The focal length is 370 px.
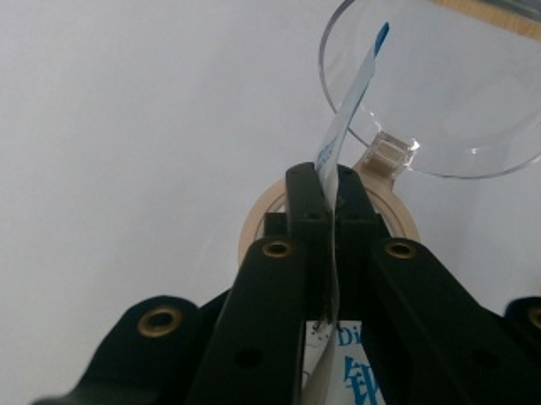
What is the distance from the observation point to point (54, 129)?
0.280 meters

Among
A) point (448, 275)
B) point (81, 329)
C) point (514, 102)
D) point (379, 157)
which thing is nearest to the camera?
point (448, 275)

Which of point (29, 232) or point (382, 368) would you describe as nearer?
point (382, 368)

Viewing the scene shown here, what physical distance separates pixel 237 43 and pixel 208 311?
0.265m

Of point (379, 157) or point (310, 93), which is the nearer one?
point (379, 157)

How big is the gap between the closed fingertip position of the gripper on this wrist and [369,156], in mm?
63

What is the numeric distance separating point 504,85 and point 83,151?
12.66 inches

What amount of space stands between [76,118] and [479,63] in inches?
12.26

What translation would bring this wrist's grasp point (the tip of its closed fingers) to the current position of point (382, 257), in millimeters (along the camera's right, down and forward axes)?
(12, 16, -32)

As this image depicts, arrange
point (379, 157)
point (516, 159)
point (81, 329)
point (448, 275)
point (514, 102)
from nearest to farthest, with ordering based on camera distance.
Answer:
point (448, 275)
point (516, 159)
point (379, 157)
point (81, 329)
point (514, 102)

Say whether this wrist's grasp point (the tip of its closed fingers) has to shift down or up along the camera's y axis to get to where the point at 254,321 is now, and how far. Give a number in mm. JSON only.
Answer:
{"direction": "down", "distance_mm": 24}

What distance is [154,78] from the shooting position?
286 millimetres

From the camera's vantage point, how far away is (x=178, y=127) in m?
0.275

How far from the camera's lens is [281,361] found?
52mm

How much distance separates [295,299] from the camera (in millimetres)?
64

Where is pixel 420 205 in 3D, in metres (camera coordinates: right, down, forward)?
(0.107, 0.002, 0.255)

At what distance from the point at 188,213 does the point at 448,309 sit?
0.717 ft

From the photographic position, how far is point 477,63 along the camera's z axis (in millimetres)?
277

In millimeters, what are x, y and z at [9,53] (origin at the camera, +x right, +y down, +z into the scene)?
(-202, -116, 297)

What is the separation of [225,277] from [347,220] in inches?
6.87

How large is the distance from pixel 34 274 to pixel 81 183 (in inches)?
2.68

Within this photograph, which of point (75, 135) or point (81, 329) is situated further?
point (75, 135)

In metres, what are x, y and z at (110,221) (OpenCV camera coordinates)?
(-0.110, 0.013, 0.261)

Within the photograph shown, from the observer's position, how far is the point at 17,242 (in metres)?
0.261

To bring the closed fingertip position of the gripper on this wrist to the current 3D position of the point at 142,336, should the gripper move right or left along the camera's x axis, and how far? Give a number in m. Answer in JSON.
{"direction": "left", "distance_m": 0.032}

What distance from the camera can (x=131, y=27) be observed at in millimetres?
297

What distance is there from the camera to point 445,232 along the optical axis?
0.819 ft
